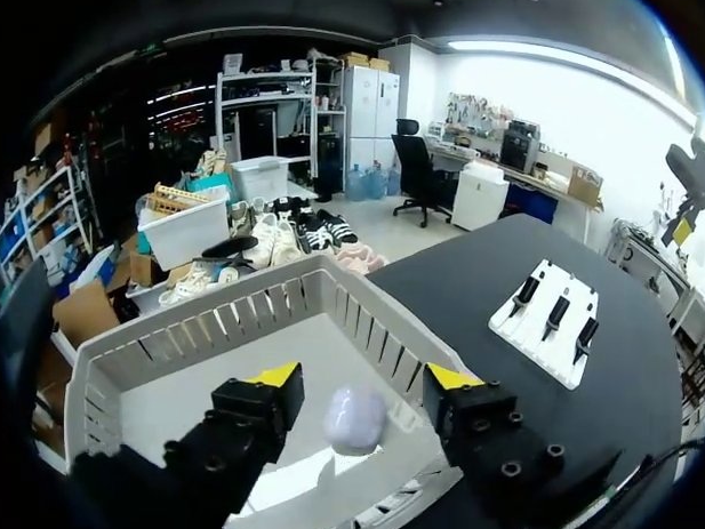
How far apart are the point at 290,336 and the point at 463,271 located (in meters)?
0.292

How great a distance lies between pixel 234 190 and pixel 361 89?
2456 mm

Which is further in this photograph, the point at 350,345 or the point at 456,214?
the point at 456,214

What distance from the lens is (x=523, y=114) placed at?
2.059m

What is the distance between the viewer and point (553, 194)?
76.64 inches

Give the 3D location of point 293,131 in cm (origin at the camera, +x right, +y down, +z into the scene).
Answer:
(-84.0, -183.6, 291.4)

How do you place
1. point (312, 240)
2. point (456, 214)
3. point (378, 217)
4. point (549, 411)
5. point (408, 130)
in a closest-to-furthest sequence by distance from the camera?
1. point (549, 411)
2. point (312, 240)
3. point (408, 130)
4. point (456, 214)
5. point (378, 217)

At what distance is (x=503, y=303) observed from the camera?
307 millimetres

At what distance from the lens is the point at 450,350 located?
15.0cm

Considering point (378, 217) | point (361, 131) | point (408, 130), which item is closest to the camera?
point (408, 130)

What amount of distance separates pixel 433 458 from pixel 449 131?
3.970m

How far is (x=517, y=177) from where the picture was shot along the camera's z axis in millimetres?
2089

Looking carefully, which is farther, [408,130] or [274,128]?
[274,128]

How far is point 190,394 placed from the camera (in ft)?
0.607

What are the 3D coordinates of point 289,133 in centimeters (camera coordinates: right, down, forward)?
(-88.5, -181.6, 290.4)

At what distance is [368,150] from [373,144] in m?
0.118

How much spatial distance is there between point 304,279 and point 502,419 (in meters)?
0.234

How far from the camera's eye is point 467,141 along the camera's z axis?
2904mm

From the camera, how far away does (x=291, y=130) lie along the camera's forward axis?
9.559ft

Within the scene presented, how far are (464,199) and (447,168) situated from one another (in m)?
1.436

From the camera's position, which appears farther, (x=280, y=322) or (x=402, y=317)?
(x=280, y=322)

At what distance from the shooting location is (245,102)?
2046mm

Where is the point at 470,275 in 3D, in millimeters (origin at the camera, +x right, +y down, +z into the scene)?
(196, 18, 369)
